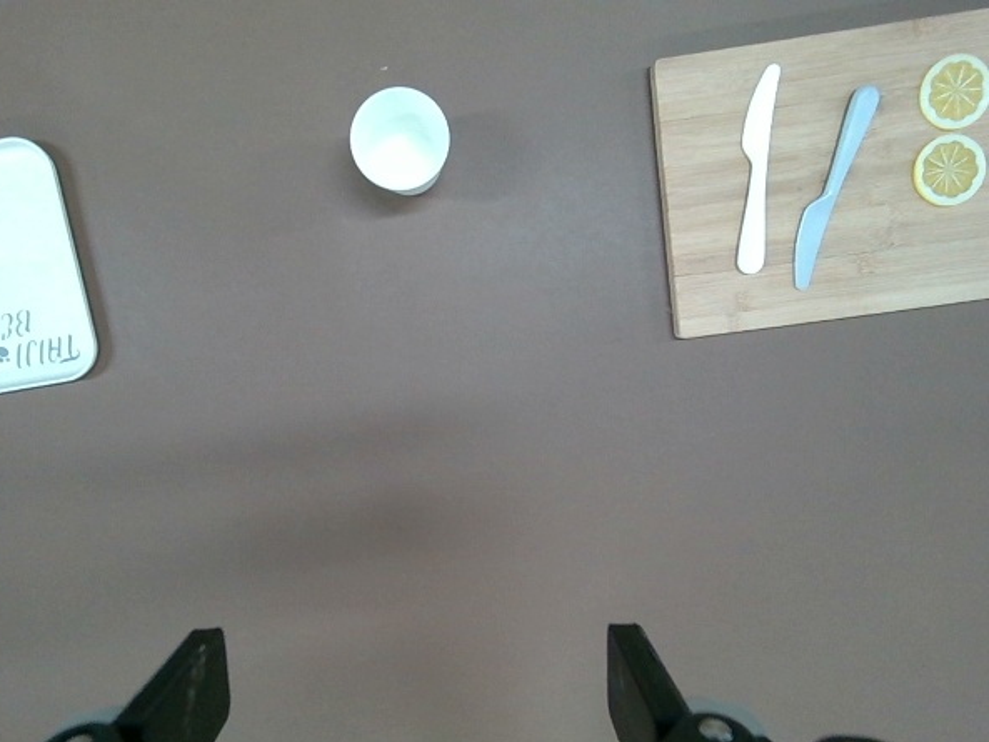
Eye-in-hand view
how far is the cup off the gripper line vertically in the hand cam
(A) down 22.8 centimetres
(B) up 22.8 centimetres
B
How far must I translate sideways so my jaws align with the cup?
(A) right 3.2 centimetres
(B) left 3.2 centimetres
B
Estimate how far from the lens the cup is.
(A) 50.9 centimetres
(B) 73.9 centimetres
A
